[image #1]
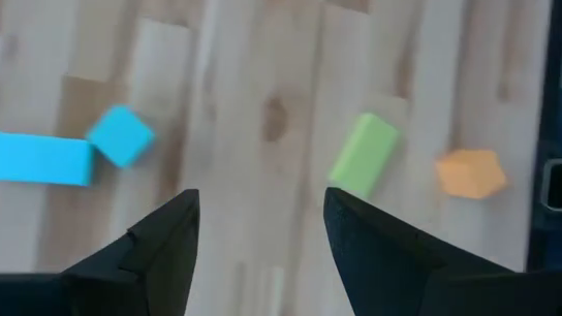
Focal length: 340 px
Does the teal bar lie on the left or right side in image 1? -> left
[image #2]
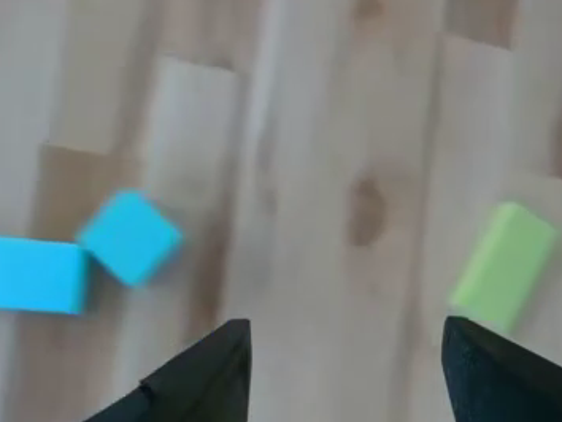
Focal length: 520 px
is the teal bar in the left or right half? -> left
